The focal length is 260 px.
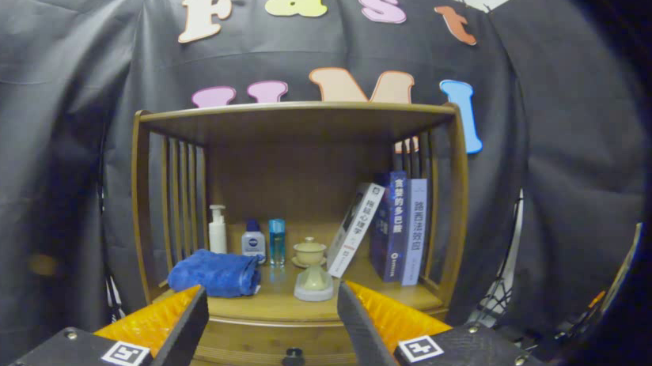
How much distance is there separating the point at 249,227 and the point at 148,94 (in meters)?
0.630

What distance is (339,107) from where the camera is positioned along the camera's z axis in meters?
0.380

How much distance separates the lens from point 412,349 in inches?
2.67

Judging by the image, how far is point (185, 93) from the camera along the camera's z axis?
0.715 meters

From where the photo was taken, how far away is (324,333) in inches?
13.89

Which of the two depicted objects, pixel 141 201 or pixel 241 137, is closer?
pixel 141 201

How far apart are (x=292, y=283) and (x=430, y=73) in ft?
2.926

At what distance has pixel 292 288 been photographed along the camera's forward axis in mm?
492

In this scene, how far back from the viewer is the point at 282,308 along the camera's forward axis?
0.399 meters

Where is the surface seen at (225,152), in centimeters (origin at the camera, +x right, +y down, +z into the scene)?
(-27.9, -10.2, 68.8)

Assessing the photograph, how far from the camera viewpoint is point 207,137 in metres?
0.522

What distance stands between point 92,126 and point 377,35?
40.98 inches

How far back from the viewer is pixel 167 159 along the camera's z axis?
1.453 ft

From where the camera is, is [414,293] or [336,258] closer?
[414,293]

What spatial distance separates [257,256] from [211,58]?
0.745 m

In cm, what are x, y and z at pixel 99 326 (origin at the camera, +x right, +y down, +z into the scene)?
(-69.4, 54.4, 45.7)
